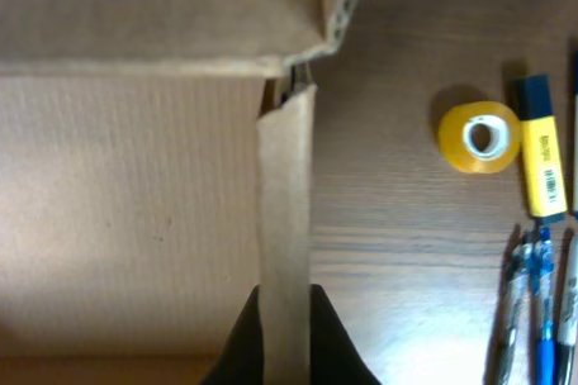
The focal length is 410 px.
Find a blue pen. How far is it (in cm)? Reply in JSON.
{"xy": [543, 266], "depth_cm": 32.0}
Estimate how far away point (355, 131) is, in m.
0.300
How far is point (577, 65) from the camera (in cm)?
32.7
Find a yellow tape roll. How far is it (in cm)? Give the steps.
Location: (472, 158)
Edges: (439, 137), (520, 137)
Apparent size = 520 − 439 = 81 px
True size ≈ 6.0 cm
Depth = focal length × true size / apparent size = 410 × 6.0 / 81 = 30.4 cm
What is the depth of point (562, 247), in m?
0.330
